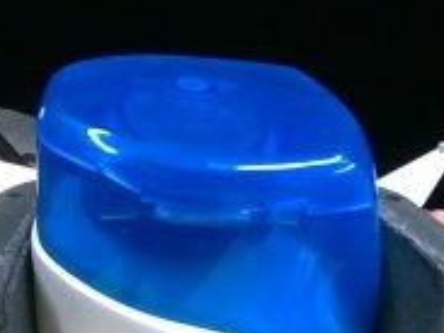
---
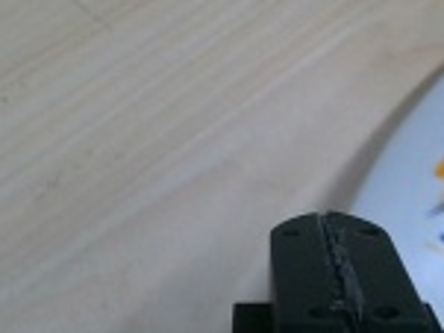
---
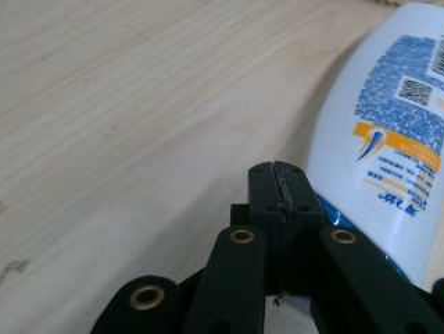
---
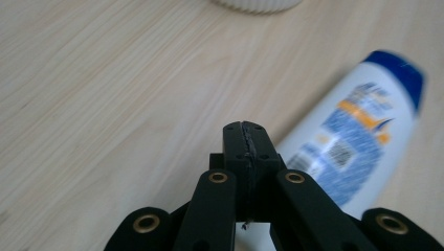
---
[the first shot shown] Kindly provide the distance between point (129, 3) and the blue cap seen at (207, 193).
41.3 inches.

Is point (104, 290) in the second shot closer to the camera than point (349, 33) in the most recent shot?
Yep.

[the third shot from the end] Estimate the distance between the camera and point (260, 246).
6.8 inches.

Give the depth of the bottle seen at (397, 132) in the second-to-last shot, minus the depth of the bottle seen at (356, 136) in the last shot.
-1.1 inches.

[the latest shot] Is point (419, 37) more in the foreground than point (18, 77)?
Nope.

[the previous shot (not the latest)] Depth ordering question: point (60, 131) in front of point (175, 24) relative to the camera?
Yep.

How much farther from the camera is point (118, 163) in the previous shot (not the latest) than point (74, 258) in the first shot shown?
2.8 inches.

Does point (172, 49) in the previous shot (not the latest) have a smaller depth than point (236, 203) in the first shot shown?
Nope.

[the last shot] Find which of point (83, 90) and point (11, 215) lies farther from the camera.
Point (83, 90).

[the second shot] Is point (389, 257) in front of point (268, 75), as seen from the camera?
Yep.

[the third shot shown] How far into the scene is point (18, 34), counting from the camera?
6.7 inches.

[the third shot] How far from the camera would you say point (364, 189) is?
4.2 inches.

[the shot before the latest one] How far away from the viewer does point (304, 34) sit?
7.3 inches.

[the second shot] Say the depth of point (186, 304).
6.5 inches.

